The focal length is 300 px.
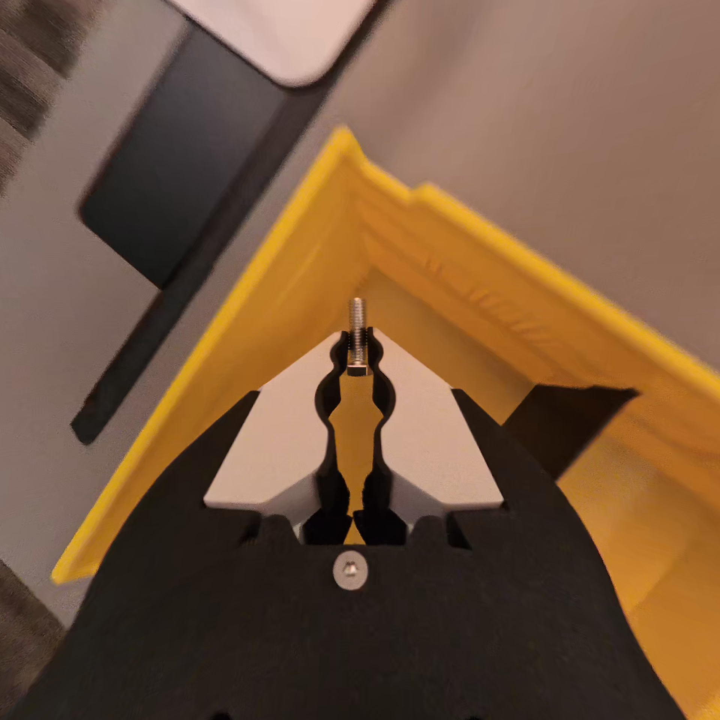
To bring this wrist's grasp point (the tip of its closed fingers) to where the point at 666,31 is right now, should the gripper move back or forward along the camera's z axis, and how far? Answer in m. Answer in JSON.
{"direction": "forward", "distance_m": 0.022}

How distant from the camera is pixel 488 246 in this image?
0.100 m

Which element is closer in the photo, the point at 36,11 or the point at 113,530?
the point at 113,530

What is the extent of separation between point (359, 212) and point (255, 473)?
118 millimetres

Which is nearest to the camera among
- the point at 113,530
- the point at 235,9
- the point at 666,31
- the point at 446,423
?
the point at 446,423

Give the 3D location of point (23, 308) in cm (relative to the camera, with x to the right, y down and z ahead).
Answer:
(-27.3, -4.2, 24.5)

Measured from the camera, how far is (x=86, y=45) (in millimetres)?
226

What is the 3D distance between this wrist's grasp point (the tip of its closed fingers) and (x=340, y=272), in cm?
3.8

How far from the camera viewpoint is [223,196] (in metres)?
0.218

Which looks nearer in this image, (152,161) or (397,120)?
(397,120)

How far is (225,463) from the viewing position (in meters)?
0.073

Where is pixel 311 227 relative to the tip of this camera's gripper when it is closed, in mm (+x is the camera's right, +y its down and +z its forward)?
(-18, -37, -36)

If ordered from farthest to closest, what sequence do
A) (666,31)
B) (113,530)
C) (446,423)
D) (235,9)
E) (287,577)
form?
1. (235,9)
2. (666,31)
3. (113,530)
4. (446,423)
5. (287,577)

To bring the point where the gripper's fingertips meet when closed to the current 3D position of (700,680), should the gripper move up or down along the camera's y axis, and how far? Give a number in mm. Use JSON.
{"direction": "down", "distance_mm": 174}

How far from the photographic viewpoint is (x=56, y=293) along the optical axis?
0.240 metres

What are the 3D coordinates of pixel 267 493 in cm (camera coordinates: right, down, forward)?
(-2.0, 2.9, 6.6)

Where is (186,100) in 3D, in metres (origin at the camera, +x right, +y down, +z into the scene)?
(-0.125, -0.187, 0.217)

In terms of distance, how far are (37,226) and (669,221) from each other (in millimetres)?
445

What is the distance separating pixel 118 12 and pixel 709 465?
18.03 inches

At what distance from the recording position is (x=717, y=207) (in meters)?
0.176

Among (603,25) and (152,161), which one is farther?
(152,161)

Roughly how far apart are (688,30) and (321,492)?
1.028ft

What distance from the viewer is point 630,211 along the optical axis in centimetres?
18.3

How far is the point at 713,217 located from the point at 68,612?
539 mm

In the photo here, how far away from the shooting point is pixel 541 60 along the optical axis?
18.5 centimetres

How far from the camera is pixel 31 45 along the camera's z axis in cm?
104.4

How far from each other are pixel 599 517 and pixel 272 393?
0.725 feet
